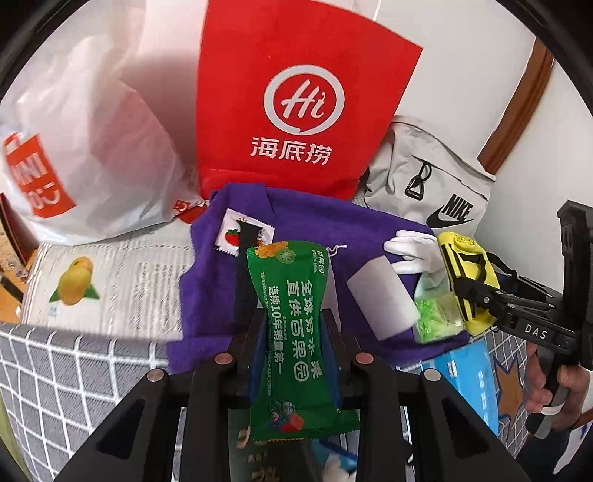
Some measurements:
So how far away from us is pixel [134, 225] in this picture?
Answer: 8.4 in
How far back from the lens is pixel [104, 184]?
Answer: 5.7 in
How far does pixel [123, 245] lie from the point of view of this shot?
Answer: 8.7 in
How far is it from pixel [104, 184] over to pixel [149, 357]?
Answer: 6.2 in
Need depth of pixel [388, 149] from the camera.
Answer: 12.1 in
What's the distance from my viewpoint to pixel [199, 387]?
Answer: 2.4 in
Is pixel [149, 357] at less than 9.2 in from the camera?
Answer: Yes
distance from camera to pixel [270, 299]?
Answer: 4.9 in
